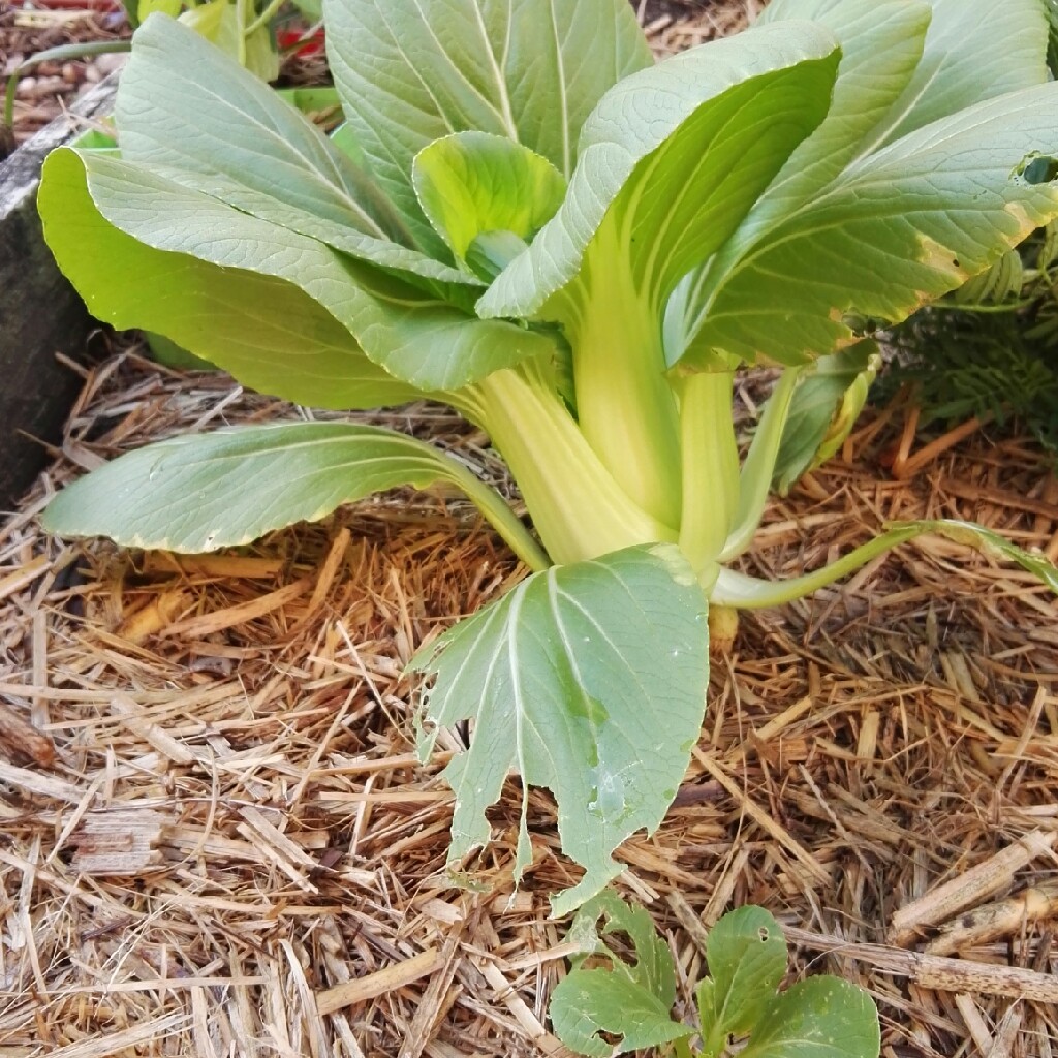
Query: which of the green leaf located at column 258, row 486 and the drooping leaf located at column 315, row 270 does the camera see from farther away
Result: The green leaf is farther.
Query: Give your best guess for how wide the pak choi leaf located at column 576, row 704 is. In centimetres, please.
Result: Best guess: 10.5 centimetres.
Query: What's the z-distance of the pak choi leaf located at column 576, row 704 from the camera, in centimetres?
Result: About 42.9 centimetres.
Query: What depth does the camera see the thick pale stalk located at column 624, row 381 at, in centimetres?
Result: Roughly 49.9 centimetres from the viewpoint.
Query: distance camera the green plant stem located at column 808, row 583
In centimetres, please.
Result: Depth: 50.8 centimetres.
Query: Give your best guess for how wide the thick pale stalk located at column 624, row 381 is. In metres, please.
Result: It measures about 0.031 metres.
